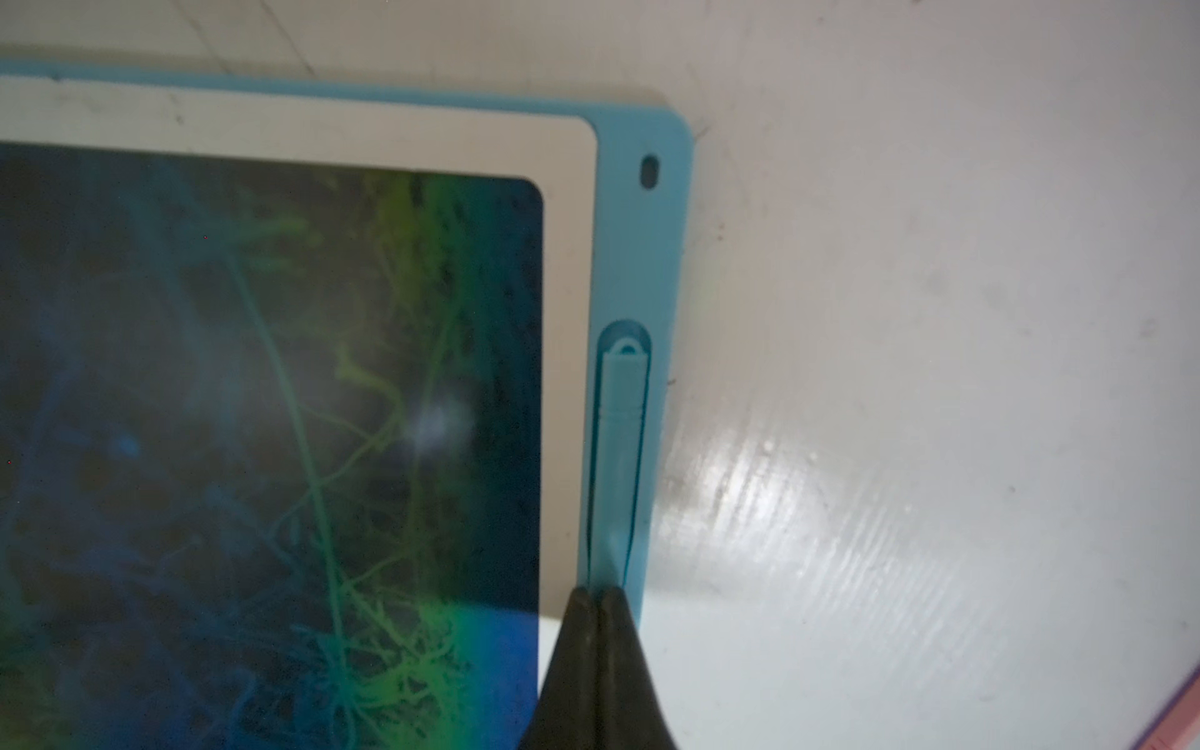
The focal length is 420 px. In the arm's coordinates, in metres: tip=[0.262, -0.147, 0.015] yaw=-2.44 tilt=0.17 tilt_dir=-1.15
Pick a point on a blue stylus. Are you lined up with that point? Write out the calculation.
Blue stylus: at (619, 454)
Going straight down, the gripper lands at: (596, 597)
Error right in the picture ~ 0.005 m
Error up in the picture ~ 0.037 m
Picture right, in the arm's axes = (cos(yaw), sin(yaw)) = (cos(-2.44), sin(-2.44)) = (-0.764, -0.645)
Picture up, in the arm's axes = (-sin(yaw), cos(yaw)) = (0.645, -0.764)
Move = error right * picture right + error up * picture up = 0.005 * (-0.764, -0.645) + 0.037 * (0.645, -0.764) = (0.020, -0.031) m
Target = tip + move = (0.262, -0.147) + (0.020, -0.031) = (0.282, -0.178) m
Distance to move = sqrt(0.020**2 + (-0.031)**2) = 0.037 m
Lined up (within 0.02 m)? 0.037 >= 0.02, so no
